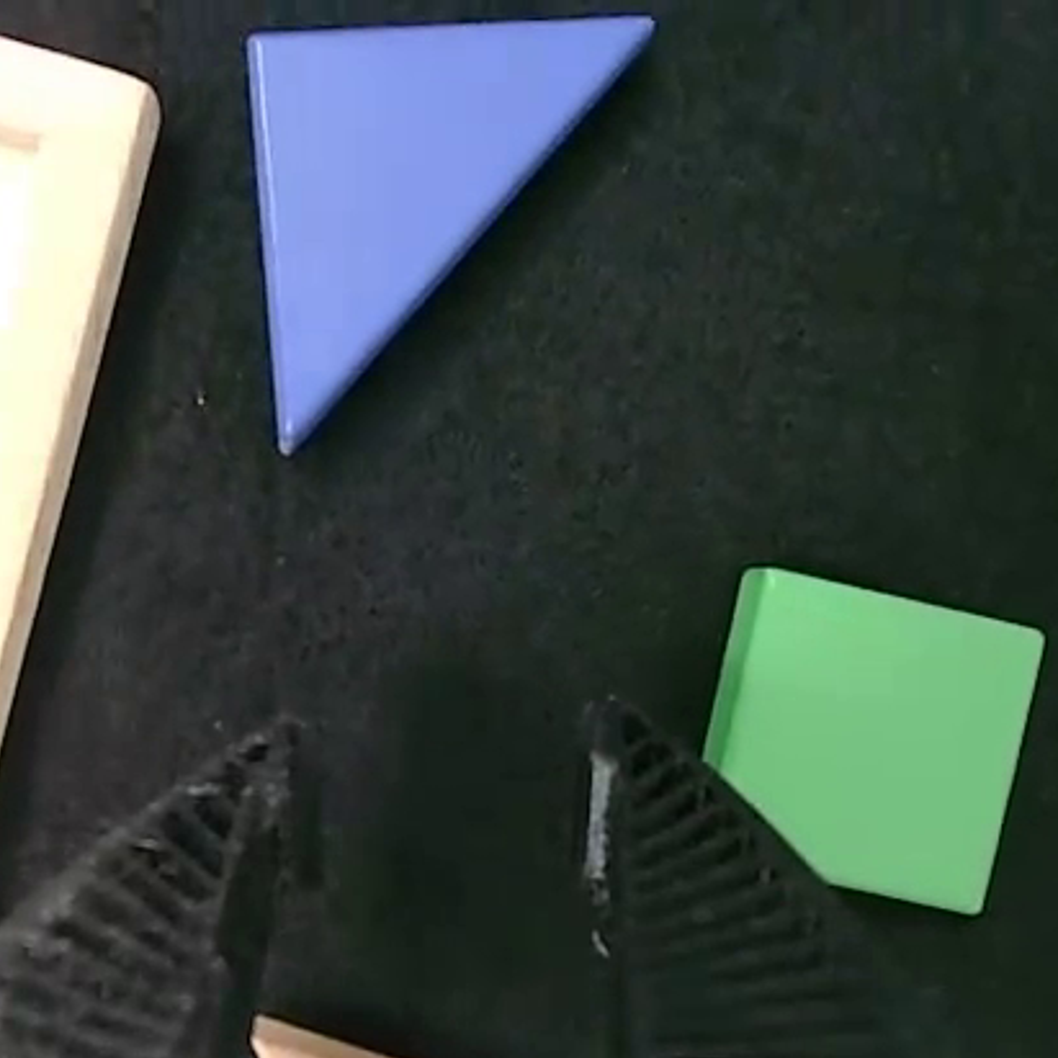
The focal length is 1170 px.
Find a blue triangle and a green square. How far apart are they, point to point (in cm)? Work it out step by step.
Blue triangle: pixel (387, 168), depth ≈ 13.6 cm
Green square: pixel (873, 737), depth ≈ 14.0 cm
Gap across the image ≈ 8.8 cm
Depth gap = 14.0 − 13.6 = 0.4 cm
Distance = √(gap across the image² + depth gap²) = √(8.8² + 0.4²) = 8.8 cm
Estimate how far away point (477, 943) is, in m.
0.145
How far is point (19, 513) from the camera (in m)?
0.140
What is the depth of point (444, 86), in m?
0.137
